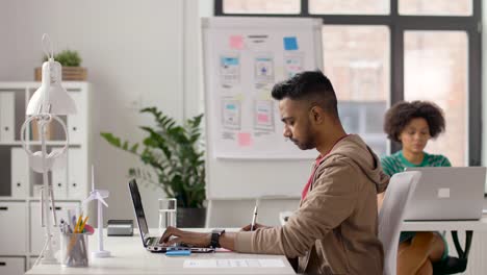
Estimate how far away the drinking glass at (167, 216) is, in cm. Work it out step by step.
Edges: (163, 198), (163, 231)
Physical size ≈ 12.9 cm
Size in the image = 231 − 198 = 33 px
Focal length ≈ 800 px
Distance = focal length × physical size / size in the image = 800 × 12.9 / 33 = 312.7 cm
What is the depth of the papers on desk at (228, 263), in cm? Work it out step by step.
Edges: (183, 263), (285, 263)
Physical size ≈ 29.9 cm
Size in the image = 285 − 183 = 102 px
Distance = focal length × physical size / size in the image = 800 × 29.9 / 102 = 234.5 cm
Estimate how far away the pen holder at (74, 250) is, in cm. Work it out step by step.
Edges: (74, 233), (74, 267)
Physical size ≈ 9.7 cm
Size in the image = 267 − 233 = 34 px
Distance = focal length × physical size / size in the image = 800 × 9.7 / 34 = 228.2 cm
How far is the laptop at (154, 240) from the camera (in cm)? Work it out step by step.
Edges: (130, 180), (211, 252)
Physical size ≈ 37.3 cm
Size in the image = √((211 − 130)² + (252 − 180)²) = 108 px
Distance = focal length × physical size / size in the image = 800 × 37.3 / 108 = 276.3 cm
